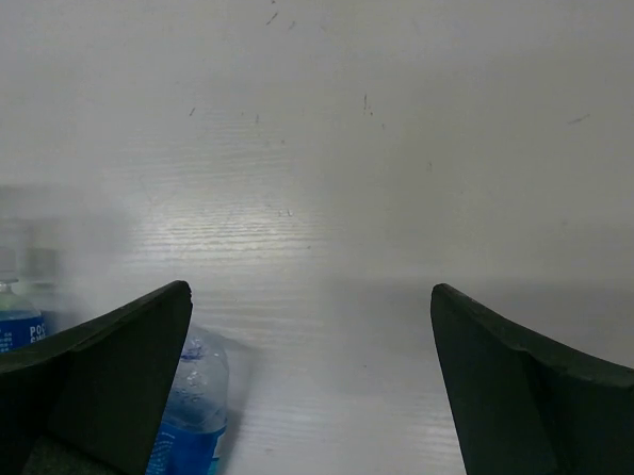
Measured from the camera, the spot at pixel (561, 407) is 7 cm away.
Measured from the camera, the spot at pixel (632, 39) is 23 cm away.
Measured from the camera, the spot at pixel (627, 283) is 23 cm away.
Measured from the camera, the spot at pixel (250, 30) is 27 cm away.
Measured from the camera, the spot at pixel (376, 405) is 25 cm away.
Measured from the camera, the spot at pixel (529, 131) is 24 cm away.
